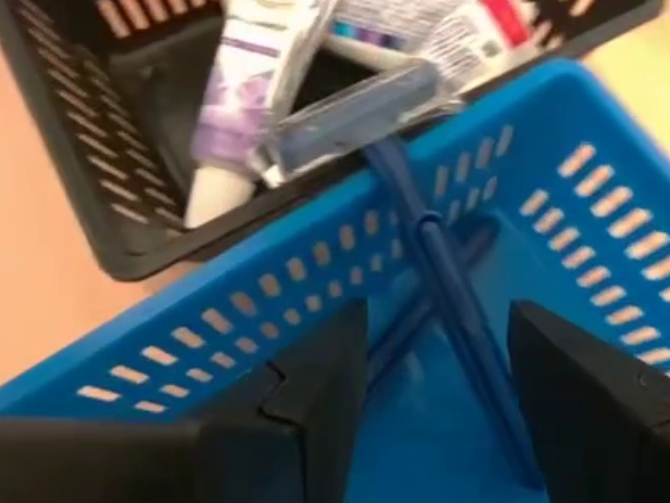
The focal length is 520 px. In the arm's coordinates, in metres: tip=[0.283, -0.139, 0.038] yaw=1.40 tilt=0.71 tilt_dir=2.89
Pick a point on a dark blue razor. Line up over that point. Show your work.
Dark blue razor: at (435, 265)
Spot straight below the gripper: (445, 322)
Gap right in the picture ~ -0.003 m
Gap up in the picture ~ 0.013 m
Picture right, in the arm's axes = (cos(yaw), sin(yaw)) = (cos(1.40), sin(1.40)) = (0.170, 0.985)
Picture up, in the arm's axes = (-sin(yaw), cos(yaw)) = (-0.985, 0.170)
Move = gap right * picture right + gap up * picture up = -0.003 * (0.170, 0.985) + 0.013 * (-0.985, 0.170) = (-0.013, -0.001) m
Goal = tip + move = (0.283, -0.139) + (-0.013, -0.001) = (0.270, -0.140) m
Length of the move = sqrt((-0.013)**2 + (-0.001)**2) = 0.013 m
Lined up to begin with (within 0.02 m)? 0.013 < 0.02, so yes
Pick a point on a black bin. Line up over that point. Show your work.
Black bin: at (88, 147)
Spot straight below the gripper: (445, 322)
Gap right in the picture ~ -0.084 m
Gap up in the picture ~ 0.039 m
Picture right, in the arm's axes = (cos(yaw), sin(yaw)) = (cos(1.40), sin(1.40)) = (0.170, 0.985)
Picture up, in the arm's axes = (-sin(yaw), cos(yaw)) = (-0.985, 0.170)
Move = gap right * picture right + gap up * picture up = -0.084 * (0.170, 0.985) + 0.039 * (-0.985, 0.170) = (-0.053, -0.076) m
Goal = tip + move = (0.283, -0.139) + (-0.053, -0.076) = (0.230, -0.215) m
Length of the move = sqrt((-0.053)**2 + (-0.076)**2) = 0.093 m
Lined up to begin with (within 0.02 m)? 0.093 >= 0.02, so no
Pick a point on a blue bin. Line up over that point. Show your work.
Blue bin: at (661, 258)
Spot straight below the gripper: (445, 322)
Gap right in the picture ~ 0.058 m
Gap up in the picture ~ 0.019 m
Picture right, in the arm's axes = (cos(yaw), sin(yaw)) = (cos(1.40), sin(1.40)) = (0.170, 0.985)
Picture up, in the arm's axes = (-sin(yaw), cos(yaw)) = (-0.985, 0.170)
Move = gap right * picture right + gap up * picture up = 0.058 * (0.170, 0.985) + 0.019 * (-0.985, 0.170) = (-0.009, 0.060) m
Goal = tip + move = (0.283, -0.139) + (-0.009, 0.060) = (0.274, -0.079) m
Length of the move = sqrt((-0.009)**2 + 0.060**2) = 0.061 m
Lined up to begin with (within 0.02 m)? 0.061 >= 0.02, so no
